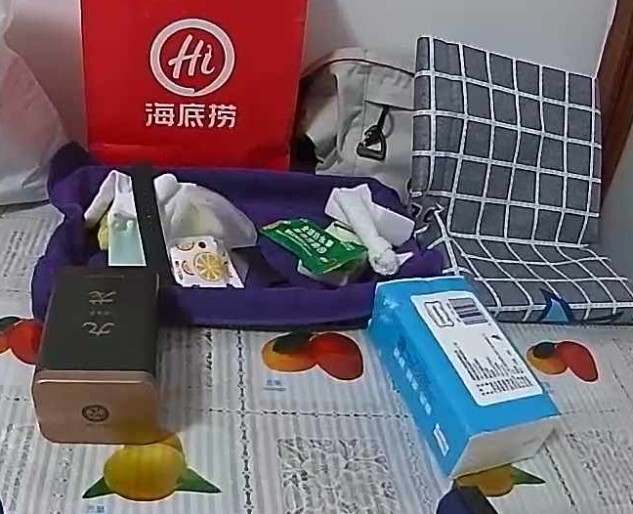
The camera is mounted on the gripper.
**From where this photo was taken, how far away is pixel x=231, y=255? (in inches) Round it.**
Roughly 22 in from the viewpoint.

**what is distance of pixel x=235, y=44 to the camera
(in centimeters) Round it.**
Roughly 58 cm.

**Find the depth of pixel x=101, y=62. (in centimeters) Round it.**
I'd estimate 57 cm.

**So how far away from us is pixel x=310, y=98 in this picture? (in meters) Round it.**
Roughly 0.71 m.

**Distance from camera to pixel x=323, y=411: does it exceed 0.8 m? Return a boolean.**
False

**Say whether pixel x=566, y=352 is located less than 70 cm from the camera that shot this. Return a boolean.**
True

